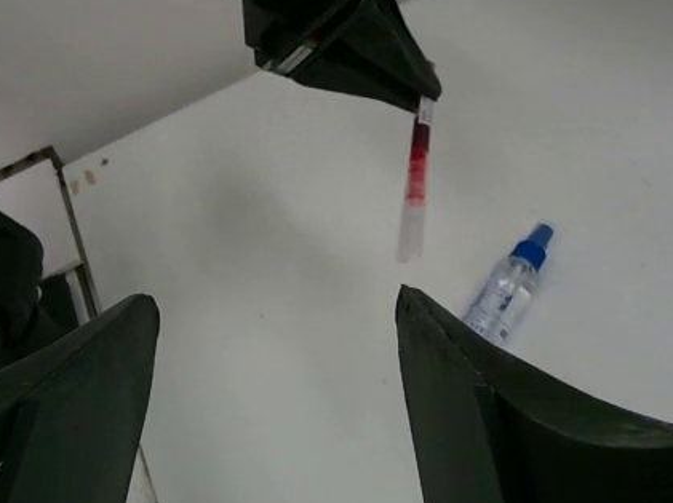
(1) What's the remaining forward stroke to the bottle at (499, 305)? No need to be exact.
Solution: 6 inches
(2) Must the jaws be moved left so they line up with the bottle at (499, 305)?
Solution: no
